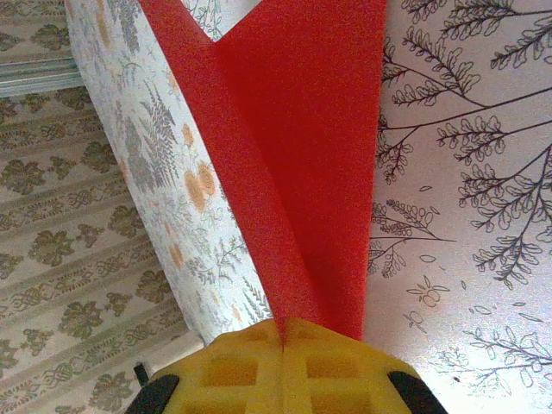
**What's the distance to the spot at pixel column 479, row 250 from the camera position in millimeters?**
106 mm.

**distance from camera to the spot at pixel column 440, row 145 in millimeters?**
105 mm.

**distance from camera to the spot at pixel column 536, row 380 in millimeters?**
105 mm.

**How far from the spot at pixel column 440, row 145 is the spot at pixel column 479, row 250 in millimeters?**
36 mm.

**Could you estimate how far the spot at pixel column 150, row 177 is from the camera in millimeters?**
443 mm.

**As seen in the photo, which lies farther from the camera: the spot at pixel column 21, row 126 or the spot at pixel column 144, row 45?**
The spot at pixel column 21, row 126.

**Quick one: depth of the spot at pixel column 436, row 219 in millimeters?**
115 mm.

